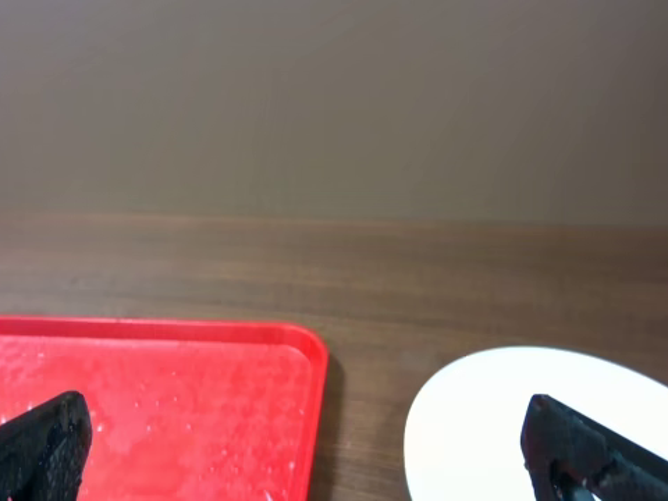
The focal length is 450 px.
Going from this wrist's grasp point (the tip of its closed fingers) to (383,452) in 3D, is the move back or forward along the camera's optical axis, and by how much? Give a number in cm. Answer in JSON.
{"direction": "forward", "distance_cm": 19.9}

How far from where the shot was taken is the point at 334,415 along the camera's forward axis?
1.057 ft

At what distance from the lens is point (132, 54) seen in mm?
585

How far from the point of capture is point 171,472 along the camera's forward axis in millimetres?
282

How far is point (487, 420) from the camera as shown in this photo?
0.993 feet

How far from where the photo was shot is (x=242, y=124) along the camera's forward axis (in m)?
0.601

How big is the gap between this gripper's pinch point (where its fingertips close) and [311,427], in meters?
0.221

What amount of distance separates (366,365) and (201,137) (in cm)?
41.6

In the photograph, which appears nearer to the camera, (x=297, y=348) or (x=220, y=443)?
(x=220, y=443)

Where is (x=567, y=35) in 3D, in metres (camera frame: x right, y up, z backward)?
(0.246, 0.228, -0.489)

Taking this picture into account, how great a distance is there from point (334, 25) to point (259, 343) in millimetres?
374

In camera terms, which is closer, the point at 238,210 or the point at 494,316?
the point at 494,316

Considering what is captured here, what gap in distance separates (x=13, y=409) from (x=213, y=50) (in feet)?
1.485

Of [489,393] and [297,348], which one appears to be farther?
[297,348]

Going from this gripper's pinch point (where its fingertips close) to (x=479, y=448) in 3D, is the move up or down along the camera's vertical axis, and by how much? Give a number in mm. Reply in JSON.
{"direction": "down", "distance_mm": 90}

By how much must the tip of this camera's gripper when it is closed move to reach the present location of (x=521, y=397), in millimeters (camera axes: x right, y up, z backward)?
(133, -65, -219)

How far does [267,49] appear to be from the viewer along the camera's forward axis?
1.807 ft

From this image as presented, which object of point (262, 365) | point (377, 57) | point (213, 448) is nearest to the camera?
point (213, 448)

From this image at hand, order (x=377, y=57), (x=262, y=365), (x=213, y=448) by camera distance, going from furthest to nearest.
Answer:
(x=377, y=57)
(x=262, y=365)
(x=213, y=448)

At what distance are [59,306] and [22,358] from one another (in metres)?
0.085

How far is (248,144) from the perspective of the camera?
2.009 ft

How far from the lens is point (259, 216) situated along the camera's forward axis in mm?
652

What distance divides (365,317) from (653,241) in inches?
13.87

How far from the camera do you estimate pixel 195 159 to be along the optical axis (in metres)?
0.638

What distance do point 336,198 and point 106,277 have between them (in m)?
0.309

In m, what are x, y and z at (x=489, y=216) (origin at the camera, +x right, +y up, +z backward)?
(0.199, 0.044, -0.594)

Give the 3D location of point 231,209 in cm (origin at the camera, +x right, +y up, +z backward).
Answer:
(-15.2, 6.1, -66.4)
